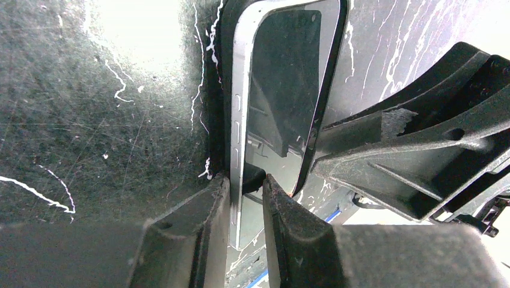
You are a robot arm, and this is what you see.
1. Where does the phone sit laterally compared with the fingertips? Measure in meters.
Right by 0.015 metres.
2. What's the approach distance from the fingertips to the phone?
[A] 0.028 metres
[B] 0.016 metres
[A]
